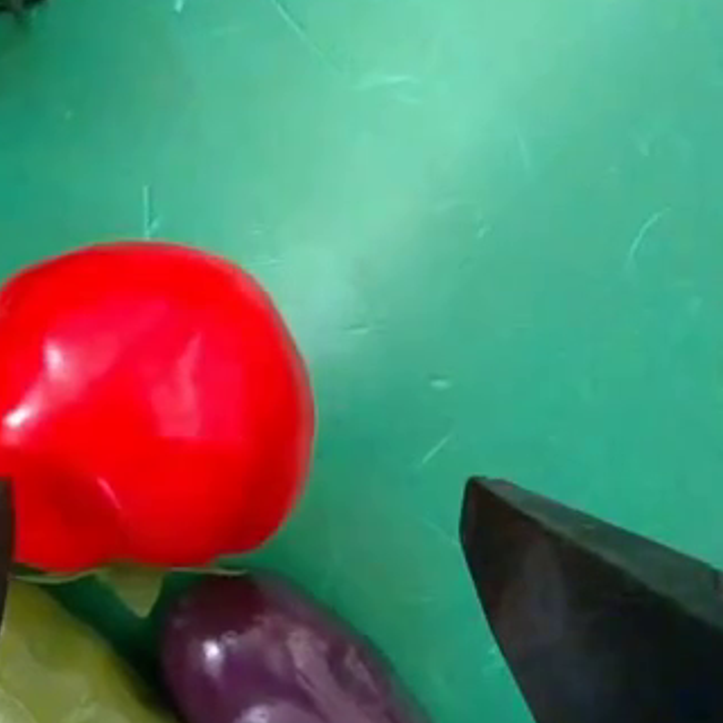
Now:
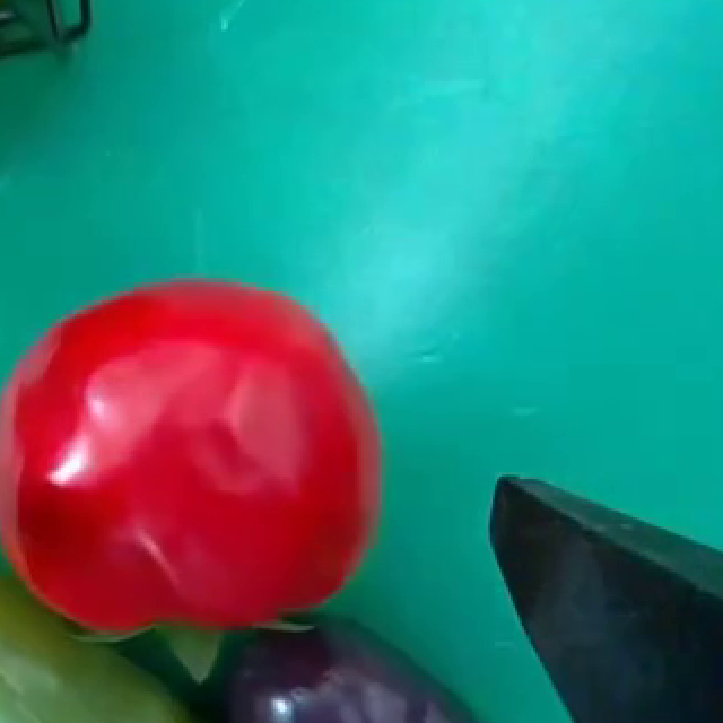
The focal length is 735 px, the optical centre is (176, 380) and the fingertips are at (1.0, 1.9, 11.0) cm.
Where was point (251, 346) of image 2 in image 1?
[200, 308]
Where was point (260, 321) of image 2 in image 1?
[210, 284]
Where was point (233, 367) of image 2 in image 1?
[185, 321]
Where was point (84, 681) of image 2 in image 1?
[26, 624]
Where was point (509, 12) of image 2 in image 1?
[447, 12]
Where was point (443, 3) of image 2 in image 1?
[385, 0]
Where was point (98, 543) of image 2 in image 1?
[50, 485]
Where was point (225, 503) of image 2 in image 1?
[171, 454]
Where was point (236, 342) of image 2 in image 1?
[186, 303]
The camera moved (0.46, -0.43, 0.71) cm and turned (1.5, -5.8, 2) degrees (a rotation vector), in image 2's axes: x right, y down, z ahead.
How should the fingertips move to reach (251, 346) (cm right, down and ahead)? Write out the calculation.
Match in image 1: (200, 308)
Lens distortion: small
Without the rotation = (200, 308) rotated by (-1.5, 5.8, -2) degrees = (273, 325)
Shift in x = 273 − 251 = 22 px
Pixels from centre = 273 − 176 = 97 px
Depth = (focal length × move right − pixels from centre × move ahead) ÷ shift = (735 × 0.46 − 97 × 0.71) ÷ 22 = (338.1 − 68.87) ÷ 22 = 269.23 ÷ 22 = 12.2 cm
Right of the camera = (x − centre x) × depth ÷ focal length = (251 − 176) × 12.2 ÷ 735 = 1.2 cm
Down from the camera = (y − centre y) × depth ÷ focal length = (346 − 380) × 12.2 ÷ 735 = -0.6 cm
From the fingertips = (right, down, depth) − fingertips = (1.2, -0.6, 12.2) − (1.0, 1.9, 11.0) = (0.2, -2.5, 1.2) cm
Would closing now pinch that exact spot? no
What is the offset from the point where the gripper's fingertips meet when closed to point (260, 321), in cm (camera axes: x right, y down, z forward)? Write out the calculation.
Match in image 1: (210, 284)
Lens distortion: small
Without the rotation = (210, 284) rotated by (-1.5, 5.8, -2) degrees = (282, 300)
Shift in x = 282 − 260 = 22 px
Pixels from centre = 282 − 176 = 106 px
Depth = (focal length × move right − pixels from centre × move ahead) ÷ shift = (735 × 0.46 − 106 × 0.71) ÷ 22 = (338.1 − 75.26) ÷ 22 = 262.84 ÷ 22 = 11.9 cm
Right of the camera = (x − centre x) × depth ÷ focal length = (260 − 176) × 11.9 ÷ 735 = 1.4 cm
Down from the camera = (y − centre y) × depth ÷ focal length = (321 − 380) × 11.9 ÷ 735 = -1.0 cm
From the fingertips = (right, down, depth) − fingertips = (1.4, -1.0, 11.9) − (1.0, 1.9, 11.0) = (0.4, -2.9, 0.9) cm
Would closing now pinch that exact spot? no
